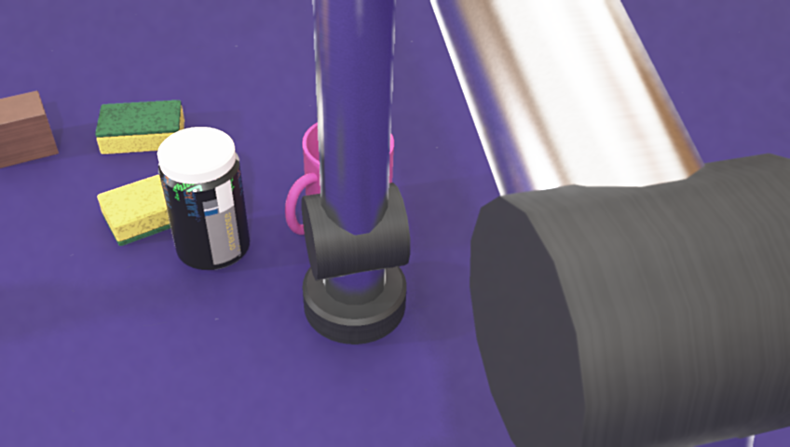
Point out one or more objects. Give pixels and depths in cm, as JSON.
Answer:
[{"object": "sponge", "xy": [138, 126], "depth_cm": 90.2}]

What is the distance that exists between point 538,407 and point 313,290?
535mm

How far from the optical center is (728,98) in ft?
3.410

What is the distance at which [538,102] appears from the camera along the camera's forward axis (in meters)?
0.219

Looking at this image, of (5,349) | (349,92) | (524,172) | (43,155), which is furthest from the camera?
(43,155)

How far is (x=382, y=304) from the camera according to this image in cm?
71.2

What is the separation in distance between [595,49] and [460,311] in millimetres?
550

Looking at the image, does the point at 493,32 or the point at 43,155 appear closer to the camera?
the point at 493,32

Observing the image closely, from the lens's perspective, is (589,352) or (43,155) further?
(43,155)

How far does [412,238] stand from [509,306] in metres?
0.617

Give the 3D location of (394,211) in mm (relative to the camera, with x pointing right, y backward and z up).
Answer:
(0, -657, 10)

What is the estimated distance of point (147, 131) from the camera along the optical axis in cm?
89.6

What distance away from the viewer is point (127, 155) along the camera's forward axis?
2.984 ft

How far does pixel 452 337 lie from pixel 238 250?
22.9 cm

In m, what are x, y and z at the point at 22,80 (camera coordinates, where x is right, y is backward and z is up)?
(-0.483, -1.015, 0.186)

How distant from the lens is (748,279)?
179mm

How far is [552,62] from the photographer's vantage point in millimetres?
221

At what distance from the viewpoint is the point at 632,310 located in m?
0.172
